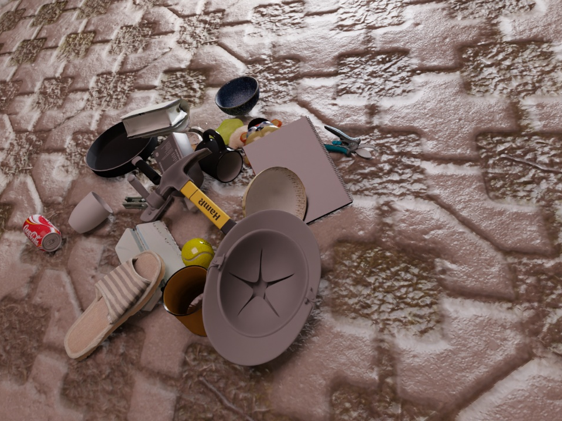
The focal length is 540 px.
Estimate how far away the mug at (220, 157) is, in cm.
120.2
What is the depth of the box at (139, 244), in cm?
112.5
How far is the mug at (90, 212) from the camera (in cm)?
130.2
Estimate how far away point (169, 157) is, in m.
1.18
